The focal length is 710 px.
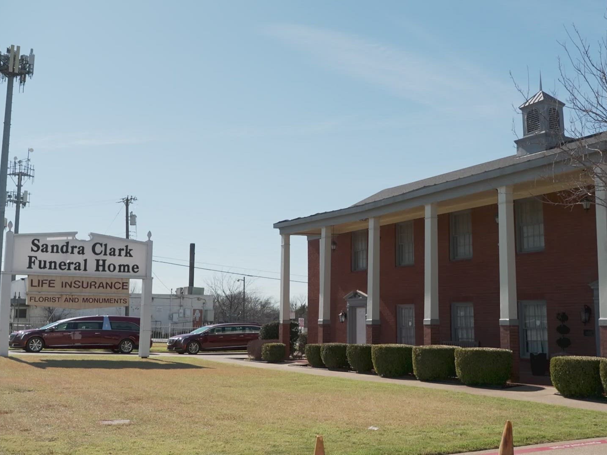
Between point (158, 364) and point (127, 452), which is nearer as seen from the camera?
point (127, 452)

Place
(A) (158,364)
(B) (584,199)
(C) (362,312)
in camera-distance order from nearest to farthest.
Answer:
(B) (584,199) < (A) (158,364) < (C) (362,312)

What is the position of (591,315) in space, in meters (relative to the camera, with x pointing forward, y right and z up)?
(20.18, 8.29, -2.55)

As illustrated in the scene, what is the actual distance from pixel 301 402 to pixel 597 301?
1067 cm

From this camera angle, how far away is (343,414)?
38.9 ft

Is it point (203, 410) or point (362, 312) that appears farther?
point (362, 312)

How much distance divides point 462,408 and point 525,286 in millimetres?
10383

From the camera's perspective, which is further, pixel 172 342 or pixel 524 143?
pixel 172 342

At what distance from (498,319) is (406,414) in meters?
12.3

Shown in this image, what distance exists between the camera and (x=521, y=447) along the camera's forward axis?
9069 mm

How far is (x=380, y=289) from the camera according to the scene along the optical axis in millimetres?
28867

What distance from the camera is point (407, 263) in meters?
27.6

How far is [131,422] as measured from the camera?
34.3 ft

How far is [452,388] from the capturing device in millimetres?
17017

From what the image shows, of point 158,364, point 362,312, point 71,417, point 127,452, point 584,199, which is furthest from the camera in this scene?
point 362,312

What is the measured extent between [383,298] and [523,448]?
64.7 feet

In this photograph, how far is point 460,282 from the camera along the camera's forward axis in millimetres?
25008

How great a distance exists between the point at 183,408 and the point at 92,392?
3097mm

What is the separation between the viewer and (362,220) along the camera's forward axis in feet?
87.7

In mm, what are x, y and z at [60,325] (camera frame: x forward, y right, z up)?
(31297, -10480, -4228)

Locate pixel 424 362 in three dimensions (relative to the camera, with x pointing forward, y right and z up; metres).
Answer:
(19.07, 3.25, -3.65)

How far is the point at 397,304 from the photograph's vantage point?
27.9m

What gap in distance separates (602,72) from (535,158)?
3.63 m
